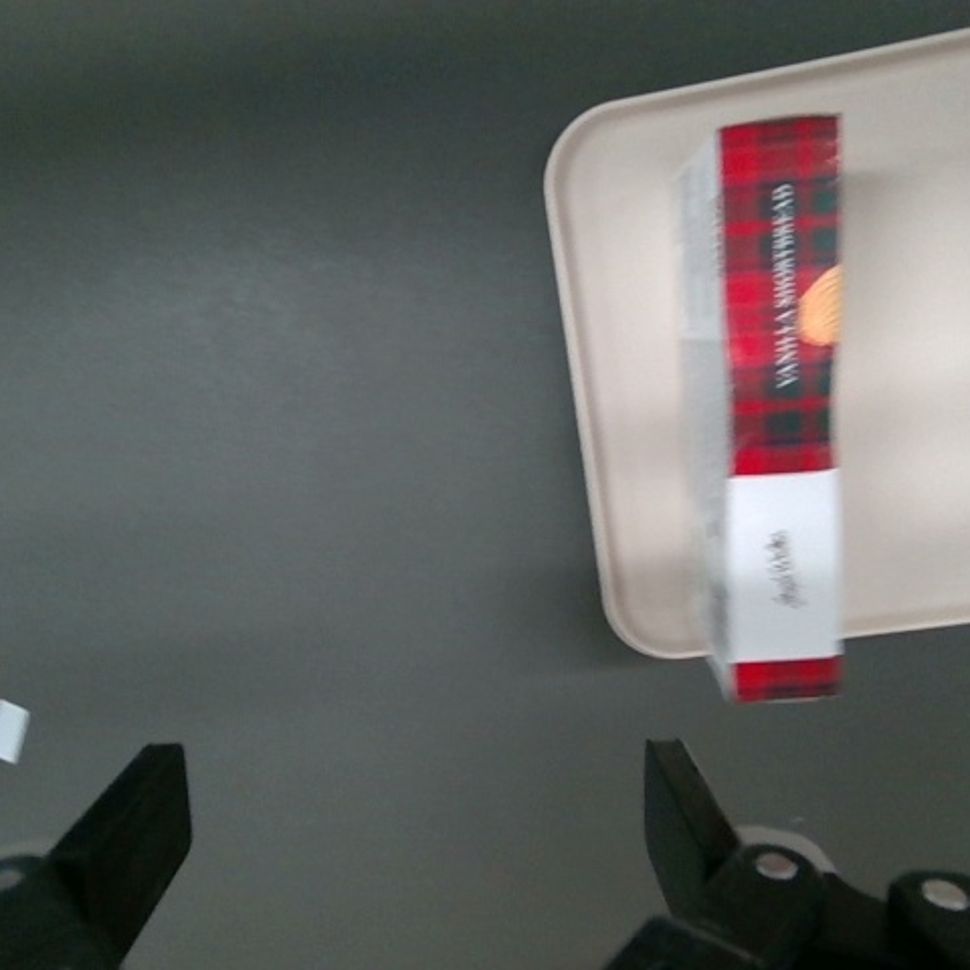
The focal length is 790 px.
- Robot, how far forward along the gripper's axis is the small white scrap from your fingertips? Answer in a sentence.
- The forward offset of the small white scrap from the gripper's fingertips along the tool axis is 274 mm.
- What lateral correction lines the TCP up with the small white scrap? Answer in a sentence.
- To line the gripper up with the small white scrap, it needs to move 254 mm to the left.
